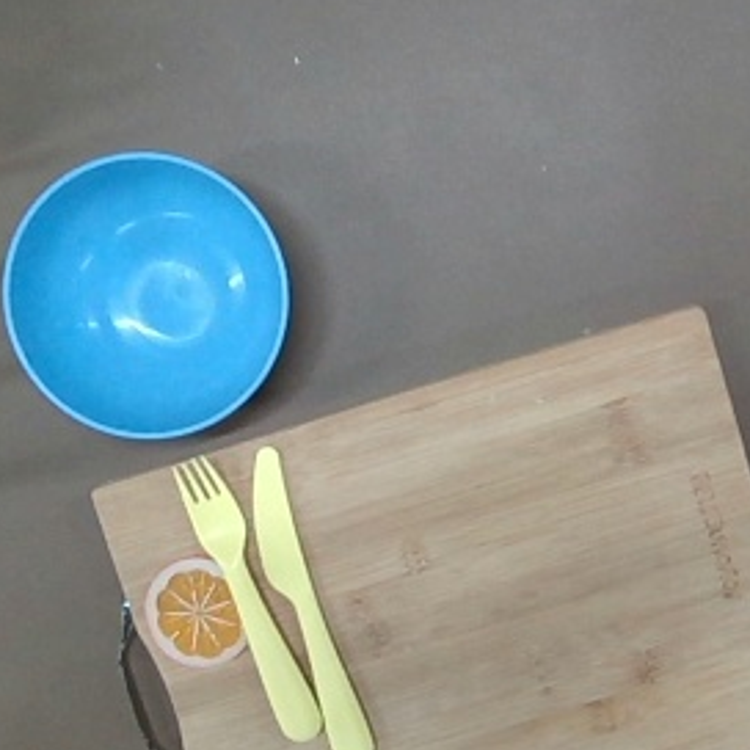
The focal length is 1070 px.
the orange located at (197, 624) width = 2 inches.
the cutting board located at (539, 536)–the orange located at (197, 624) distance = 7 inches.
